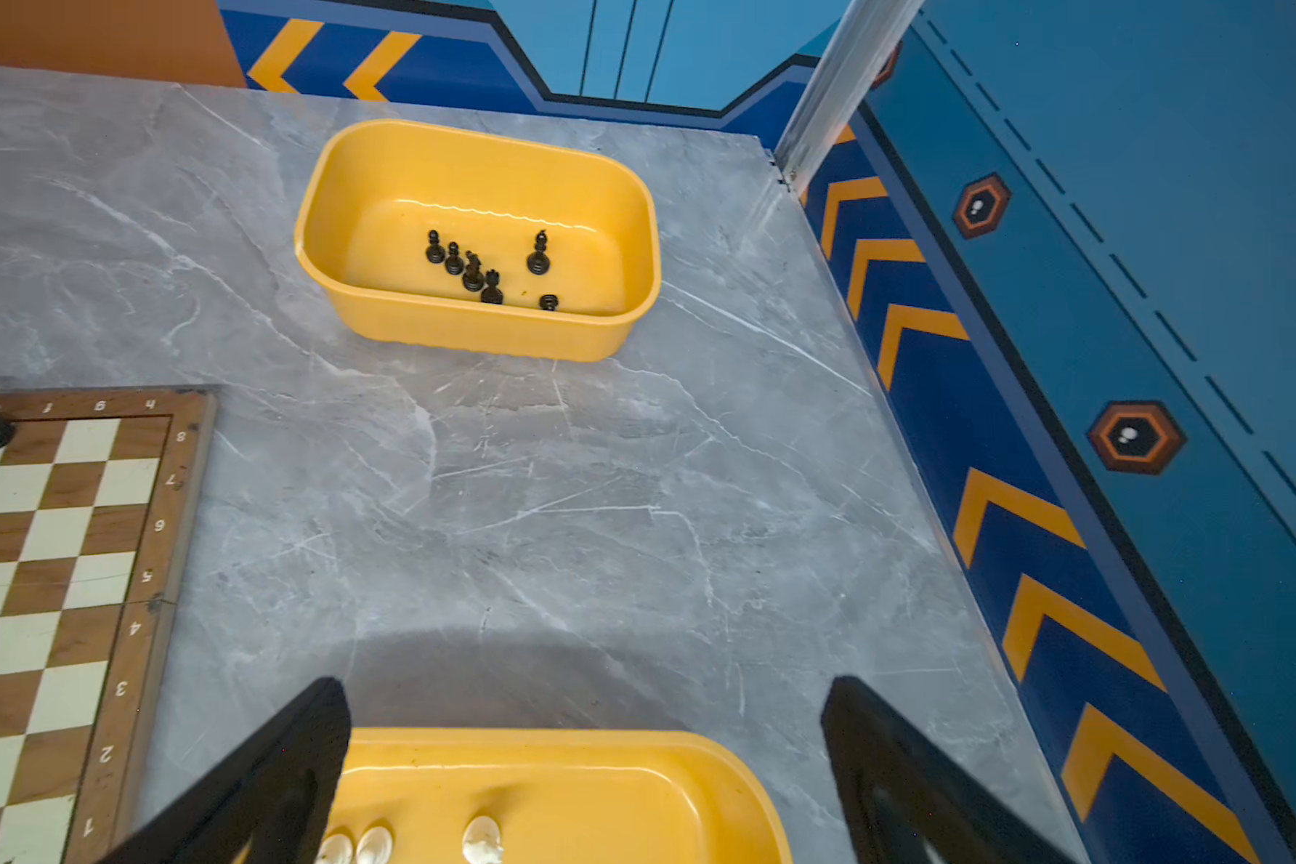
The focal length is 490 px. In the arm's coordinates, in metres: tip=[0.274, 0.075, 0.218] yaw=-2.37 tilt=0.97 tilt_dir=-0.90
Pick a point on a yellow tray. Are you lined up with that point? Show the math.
Yellow tray: pixel (598, 801)
Spot straight below the gripper: (523, 703)
Gap right in the picture ≈ 0.042 m
Gap up in the picture ≈ -0.043 m
Picture right, in the arm's axes = (cos(yaw), sin(yaw)) = (cos(-2.37), sin(-2.37)) = (-0.717, -0.697)
Picture up, in the arm's axes = (-sin(yaw), cos(yaw)) = (0.697, -0.717)
Move = gap right × picture right + gap up × picture up = 0.042 × (-0.717, -0.697) + (-0.043) × (0.697, -0.717) = (-0.060, 0.002) m
Goal = tip + move = (0.274, 0.075) + (-0.060, 0.002) = (0.214, 0.077) m
Length of the move = √((-0.060)² + 0.002²) = 0.060 m
Lined up (within 0.02 m)? 0.060 ≥ 0.02, so no
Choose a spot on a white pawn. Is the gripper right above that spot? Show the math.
White pawn: pixel (375, 846)
Spot straight below the gripper: (523, 703)
Gap right in the picture ≈ -0.066 m
Gap up in the picture ≈ -0.055 m
Picture right, in the arm's axes = (cos(yaw), sin(yaw)) = (cos(-2.37), sin(-2.37)) = (-0.717, -0.697)
Picture up, in the arm's axes = (-sin(yaw), cos(yaw)) = (0.697, -0.717)
Move = gap right × picture right + gap up × picture up = -0.066 × (-0.717, -0.697) + (-0.055) × (0.697, -0.717) = (0.009, 0.085) m
Goal = tip + move = (0.274, 0.075) + (0.009, 0.085) = (0.283, 0.160) m
Length of the move = √(0.009² + 0.085²) = 0.085 m
Lined up (within 0.02 m)? 0.085 ≥ 0.02, so no
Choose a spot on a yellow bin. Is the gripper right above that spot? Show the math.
Yellow bin: pixel (405, 179)
Spot straight below the gripper: (523, 703)
Gap right in the picture ≈ -0.118 m
Gap up in the picture ≈ 0.356 m
Picture right, in the arm's axes = (cos(yaw), sin(yaw)) = (cos(-2.37), sin(-2.37)) = (-0.717, -0.697)
Picture up, in the arm's axes = (-sin(yaw), cos(yaw)) = (0.697, -0.717)
Move = gap right × picture right + gap up × picture up = -0.118 × (-0.717, -0.697) + 0.356 × (0.697, -0.717) = (0.333, -0.173) m
Goal = tip + move = (0.274, 0.075) + (0.333, -0.173) = (0.607, -0.098) m
Length of the move = √(0.333² + (-0.173)²) = 0.375 m
Lined up (within 0.02 m)? 0.375 ≥ 0.02, so no
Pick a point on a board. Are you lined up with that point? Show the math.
Board: pixel (41, 576)
Spot straight below the gripper: (523, 703)
Gap right in the picture ≈ -0.248 m
Gap up in the picture ≈ 0.054 m
Picture right, in the arm's axes = (cos(yaw), sin(yaw)) = (cos(-2.37), sin(-2.37)) = (-0.717, -0.697)
Picture up, in the arm's axes = (-sin(yaw), cos(yaw)) = (0.697, -0.717)
Move = gap right × picture right + gap up × picture up = -0.248 × (-0.717, -0.697) + 0.054 × (0.697, -0.717) = (0.215, 0.134) m
Goal = tip + move = (0.274, 0.075) + (0.215, 0.134) = (0.489, 0.209) m
Length of the move = √(0.215² + 0.134²) = 0.253 m
Lined up (within 0.02 m)? 0.253 ≥ 0.02, so no
